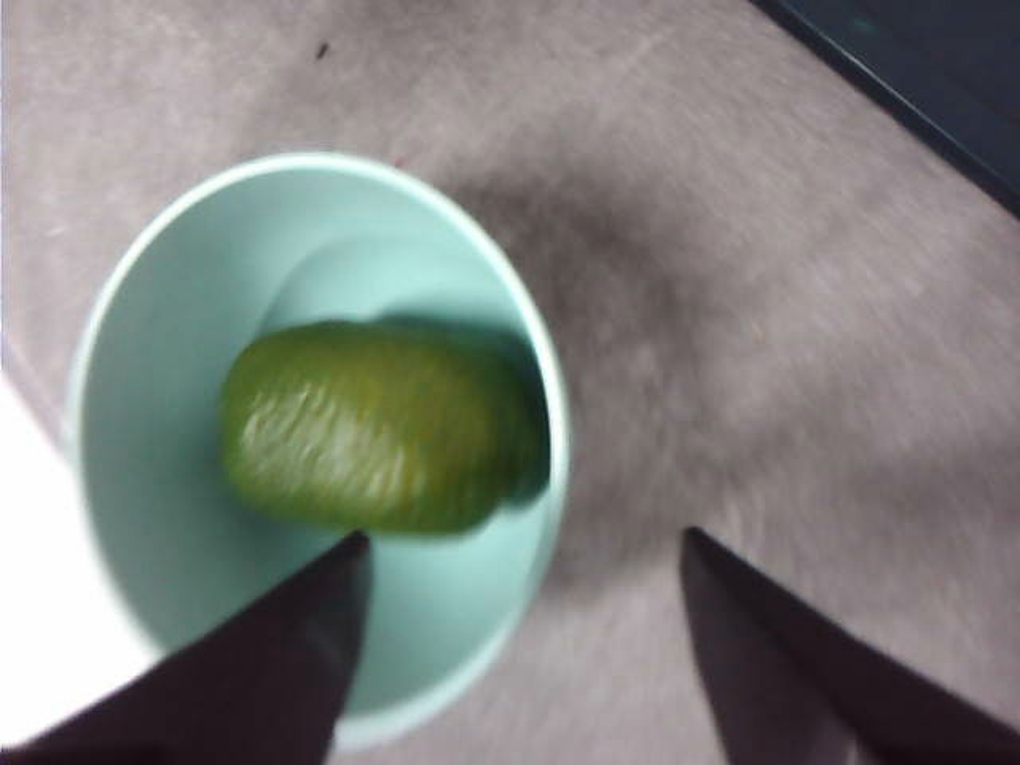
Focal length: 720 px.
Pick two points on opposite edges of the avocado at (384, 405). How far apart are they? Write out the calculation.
Physical span ≈ 5.0 cm
Opposite edges: (384, 319), (384, 533)
Apparent span = 533 - 319 = 214 px
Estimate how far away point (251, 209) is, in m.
0.165
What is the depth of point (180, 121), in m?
0.231
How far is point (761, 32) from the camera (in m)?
0.177
